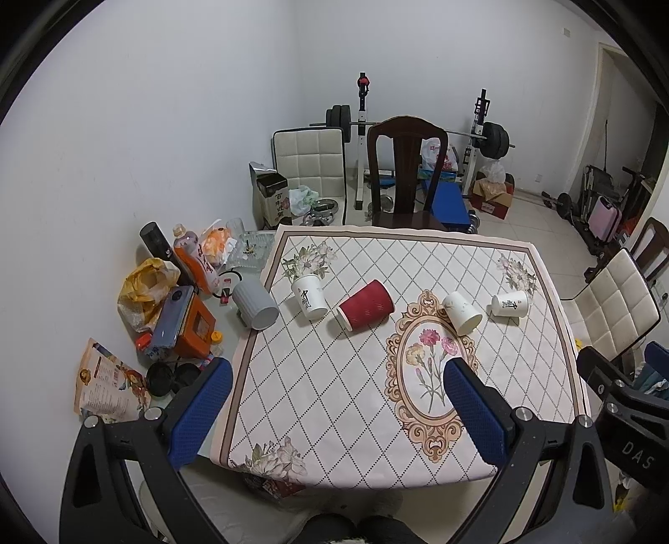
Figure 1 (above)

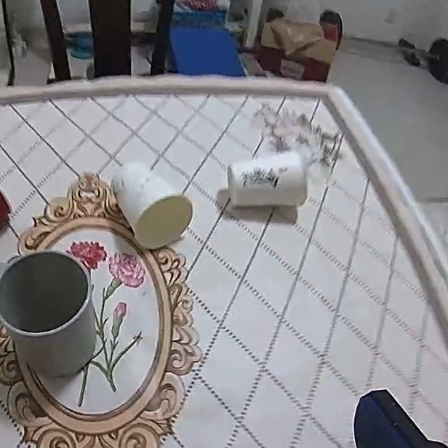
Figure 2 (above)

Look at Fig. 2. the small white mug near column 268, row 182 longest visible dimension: 9.8 cm
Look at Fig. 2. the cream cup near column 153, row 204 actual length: 10.4 cm
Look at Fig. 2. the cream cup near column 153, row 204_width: 6.5 cm
